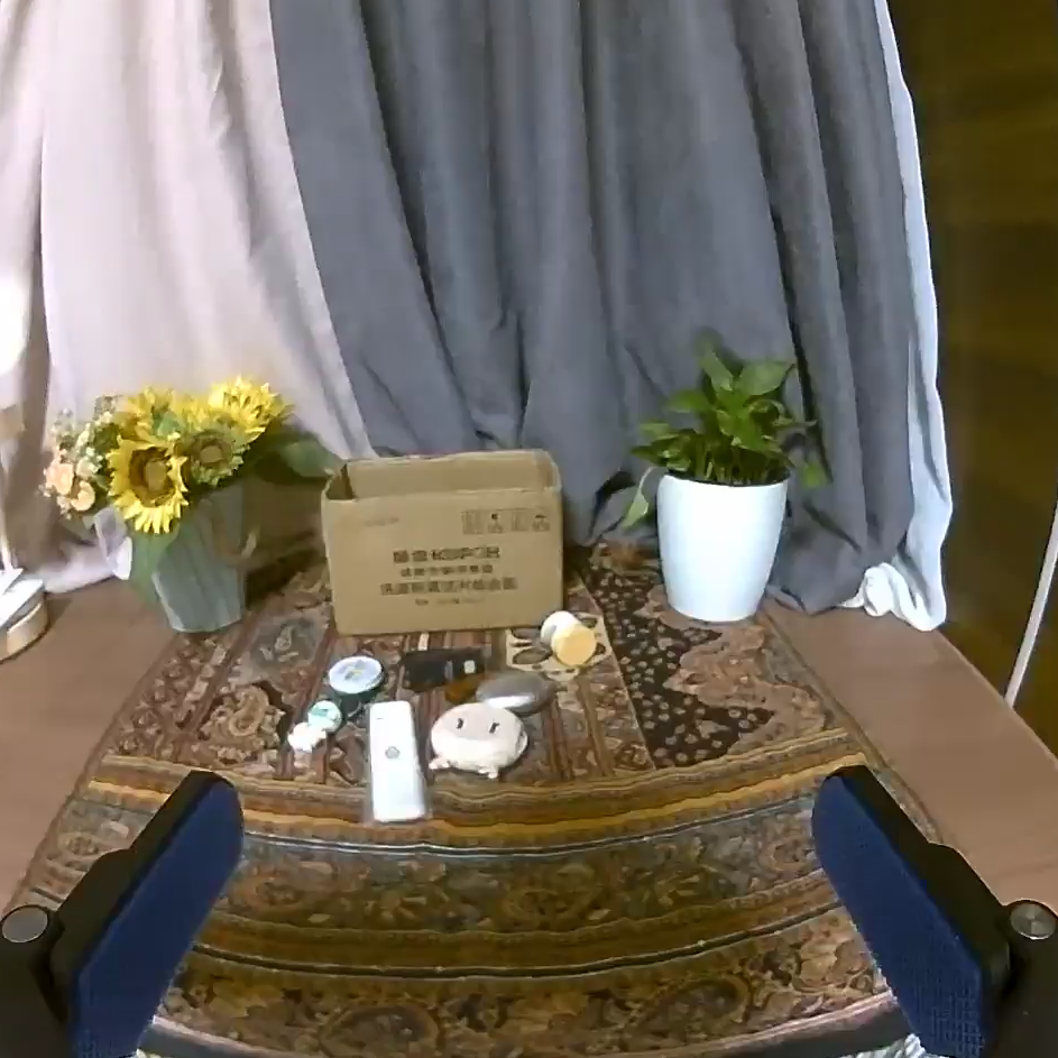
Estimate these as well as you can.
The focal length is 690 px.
To fit around the cardboard box near [435, 544], the fingers should spread 0.226 m.
Measured in 3D, the distance from the patterned rug near [616, 919] to the cardboard box near [435, 544] is 0.391 m.
Given the patterned rug near [616, 919] and the cardboard box near [435, 544], the farther one from the lens is the cardboard box.
The picture puts the potted plant near [728, 463] at a depth of 0.662 m.
